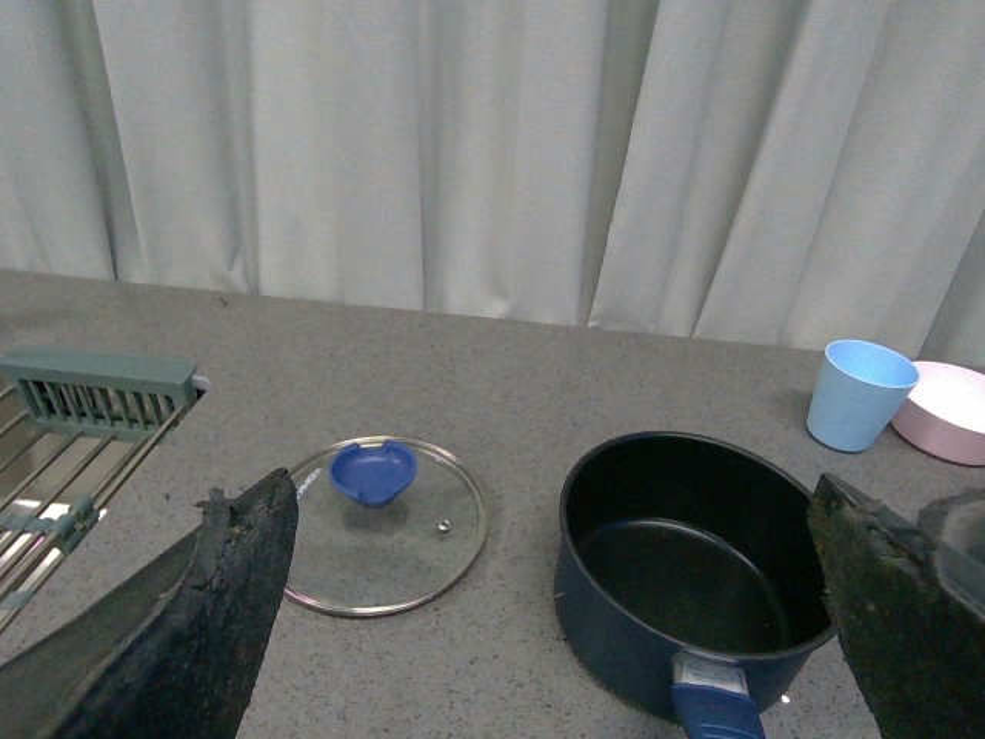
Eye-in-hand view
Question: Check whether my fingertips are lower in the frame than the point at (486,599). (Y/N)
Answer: N

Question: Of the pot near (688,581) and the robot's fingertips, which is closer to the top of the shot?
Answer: the robot's fingertips

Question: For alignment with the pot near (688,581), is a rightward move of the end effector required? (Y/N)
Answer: Y

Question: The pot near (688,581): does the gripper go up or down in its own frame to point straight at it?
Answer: down

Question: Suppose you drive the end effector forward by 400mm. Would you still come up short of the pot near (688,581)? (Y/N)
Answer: N

